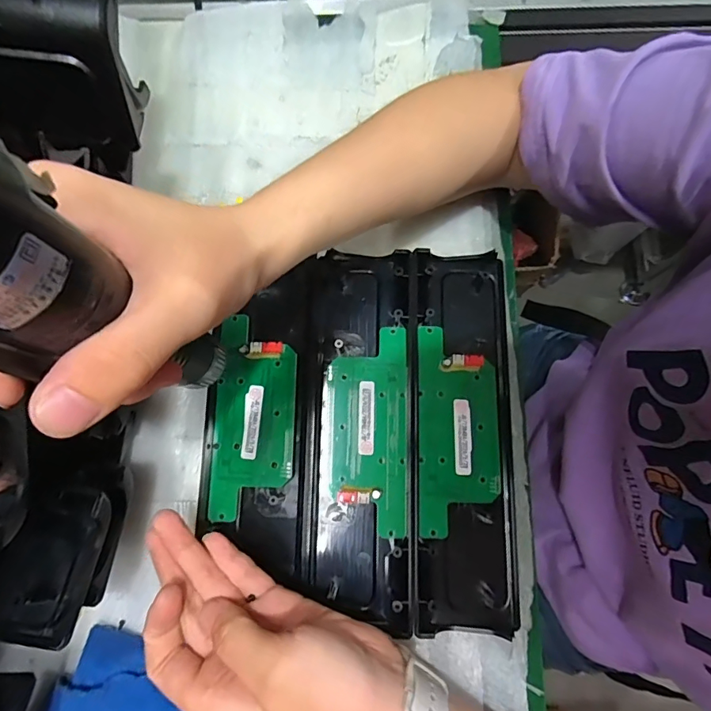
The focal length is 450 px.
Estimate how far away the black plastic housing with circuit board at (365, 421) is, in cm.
30.2
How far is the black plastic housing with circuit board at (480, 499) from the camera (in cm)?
30.2
